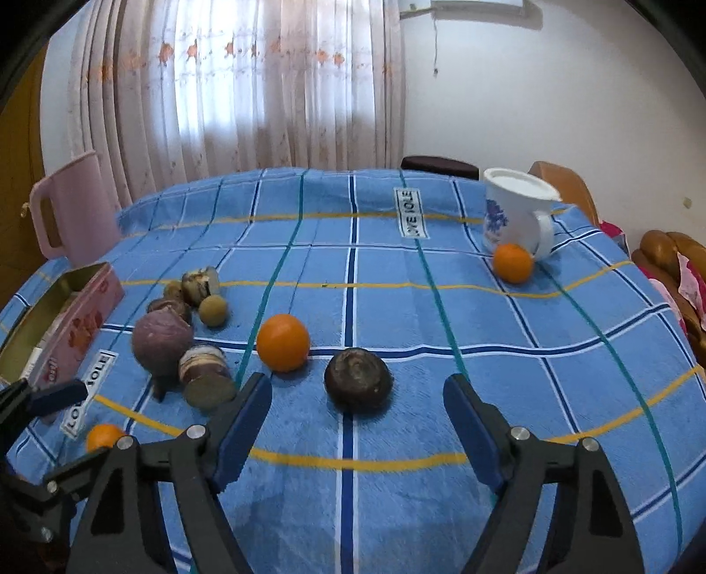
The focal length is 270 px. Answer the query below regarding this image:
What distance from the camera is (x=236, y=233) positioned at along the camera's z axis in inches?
13.74

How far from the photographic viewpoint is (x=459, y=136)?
1913mm

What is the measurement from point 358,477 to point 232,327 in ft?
0.501

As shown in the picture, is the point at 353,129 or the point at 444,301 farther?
the point at 353,129

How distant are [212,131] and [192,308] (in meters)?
1.232

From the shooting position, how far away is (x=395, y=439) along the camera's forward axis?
0.135 meters

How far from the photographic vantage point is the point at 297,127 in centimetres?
126.4

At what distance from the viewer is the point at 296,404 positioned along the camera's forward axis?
0.509 feet

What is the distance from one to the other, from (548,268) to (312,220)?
1.044 ft

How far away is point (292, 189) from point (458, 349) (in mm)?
331

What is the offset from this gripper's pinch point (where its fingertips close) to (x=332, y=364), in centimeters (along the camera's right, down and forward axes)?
(-1.5, -0.2, 2.6)

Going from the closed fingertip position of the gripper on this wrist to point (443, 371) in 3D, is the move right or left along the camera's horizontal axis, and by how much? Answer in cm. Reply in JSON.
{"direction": "right", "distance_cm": 5.7}

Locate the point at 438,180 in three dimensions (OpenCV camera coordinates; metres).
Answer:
(0.126, -0.188, 0.369)

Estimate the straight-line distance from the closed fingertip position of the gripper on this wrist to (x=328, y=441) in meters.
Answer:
0.043

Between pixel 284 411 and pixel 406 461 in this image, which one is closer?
pixel 406 461

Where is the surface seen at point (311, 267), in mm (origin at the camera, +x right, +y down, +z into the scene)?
(-46, -38, 276)

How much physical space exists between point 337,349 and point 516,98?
2498 millimetres

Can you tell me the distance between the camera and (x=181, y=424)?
0.136 m

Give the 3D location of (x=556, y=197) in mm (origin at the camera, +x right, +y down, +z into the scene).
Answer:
(230, -123, 230)

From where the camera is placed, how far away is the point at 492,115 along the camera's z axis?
1647 mm

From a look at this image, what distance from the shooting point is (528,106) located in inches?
55.70

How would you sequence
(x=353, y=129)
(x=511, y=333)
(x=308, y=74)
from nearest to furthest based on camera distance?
(x=511, y=333) < (x=308, y=74) < (x=353, y=129)

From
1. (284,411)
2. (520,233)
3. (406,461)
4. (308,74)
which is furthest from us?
(308,74)

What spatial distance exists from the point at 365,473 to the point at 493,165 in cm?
249.4

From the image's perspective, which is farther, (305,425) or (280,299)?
(280,299)

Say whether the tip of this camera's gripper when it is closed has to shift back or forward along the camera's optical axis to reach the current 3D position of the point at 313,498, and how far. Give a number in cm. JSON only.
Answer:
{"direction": "back", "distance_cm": 2.0}

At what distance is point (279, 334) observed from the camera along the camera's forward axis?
0.540ft
